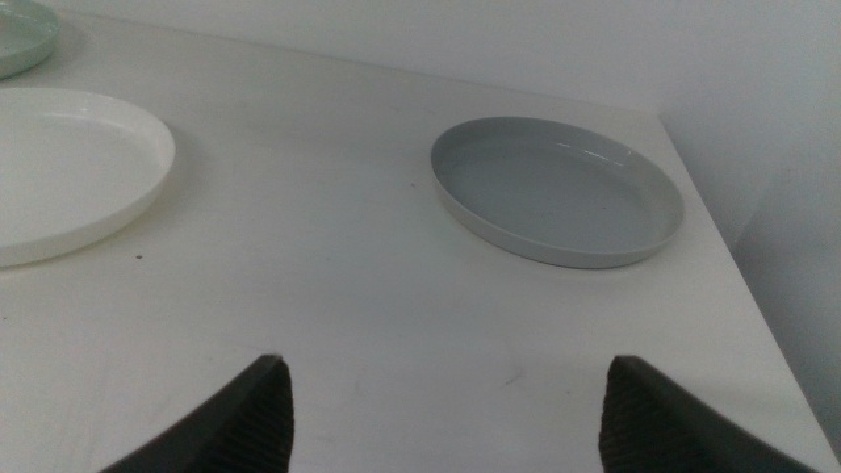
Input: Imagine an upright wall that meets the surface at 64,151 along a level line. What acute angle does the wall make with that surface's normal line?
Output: Approx. 0 deg.
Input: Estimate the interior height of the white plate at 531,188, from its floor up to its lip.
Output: Approx. 1.6cm.
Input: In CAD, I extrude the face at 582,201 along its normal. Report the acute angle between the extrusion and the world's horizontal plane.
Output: Approx. 90 deg.
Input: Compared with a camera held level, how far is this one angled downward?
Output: Approx. 35 deg.
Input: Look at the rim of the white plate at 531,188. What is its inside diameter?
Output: Approx. 17.8cm.
